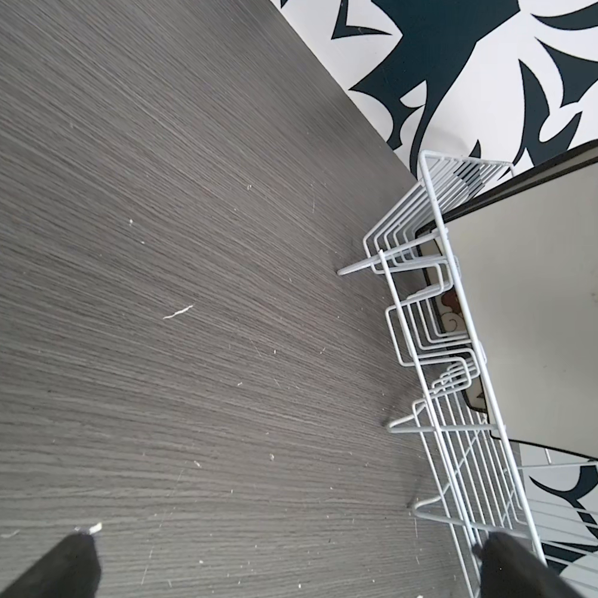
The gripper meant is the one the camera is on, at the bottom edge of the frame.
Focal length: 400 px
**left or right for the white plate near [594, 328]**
Right

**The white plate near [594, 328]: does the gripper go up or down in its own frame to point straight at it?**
Down

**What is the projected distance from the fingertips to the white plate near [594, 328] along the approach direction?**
~205 mm

